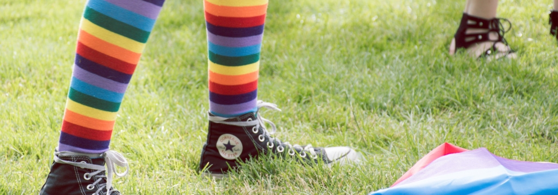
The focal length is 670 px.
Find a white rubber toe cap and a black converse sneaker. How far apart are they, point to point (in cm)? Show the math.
White rubber toe cap: pixel (342, 155), depth: about 114.6 cm
Black converse sneaker: pixel (257, 144), depth: about 111.7 cm
Gap across the image: about 14.8 cm
Depth gap = 114.6 - 111.7 = 2.9 cm
Straight-line distance = sqrt(gap across the image^2 + depth gap^2) = sqrt(14.8^2 + 2.9^2) = 15.1 cm
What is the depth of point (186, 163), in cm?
117.0
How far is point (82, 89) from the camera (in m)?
0.874
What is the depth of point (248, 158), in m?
1.133
